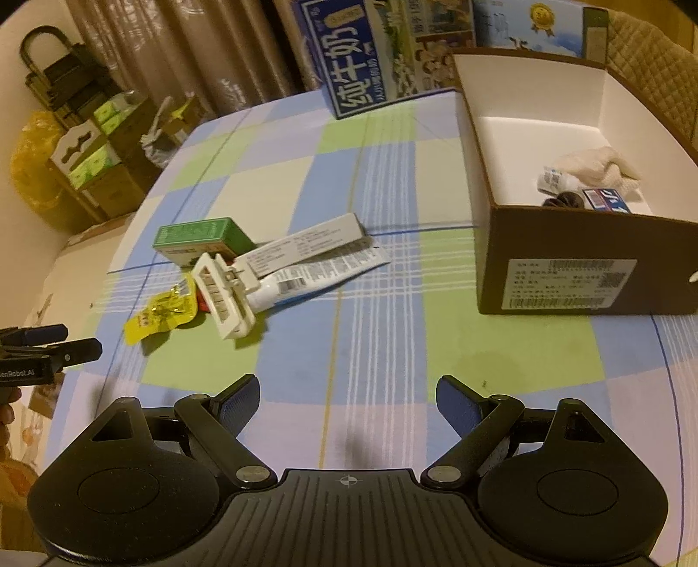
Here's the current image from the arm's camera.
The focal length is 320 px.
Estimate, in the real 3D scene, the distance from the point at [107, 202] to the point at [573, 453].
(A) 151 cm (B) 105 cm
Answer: (A) 151 cm
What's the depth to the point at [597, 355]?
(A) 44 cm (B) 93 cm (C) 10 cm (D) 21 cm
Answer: (D) 21 cm
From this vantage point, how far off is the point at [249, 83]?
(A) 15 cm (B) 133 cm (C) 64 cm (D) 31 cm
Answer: (B) 133 cm
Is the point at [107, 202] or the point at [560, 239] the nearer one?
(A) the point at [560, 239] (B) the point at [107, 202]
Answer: (A) the point at [560, 239]
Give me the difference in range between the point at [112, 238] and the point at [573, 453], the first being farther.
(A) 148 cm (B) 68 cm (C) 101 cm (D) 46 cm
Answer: (C) 101 cm
